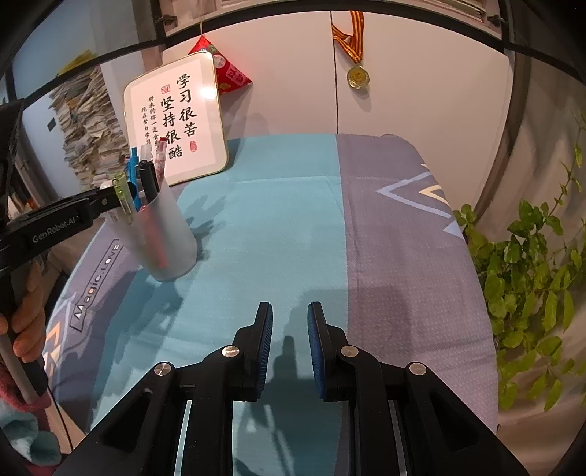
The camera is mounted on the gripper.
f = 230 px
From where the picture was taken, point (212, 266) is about 0.23m away.
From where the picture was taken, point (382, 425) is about 0.04m away.
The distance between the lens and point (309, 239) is 0.24m.
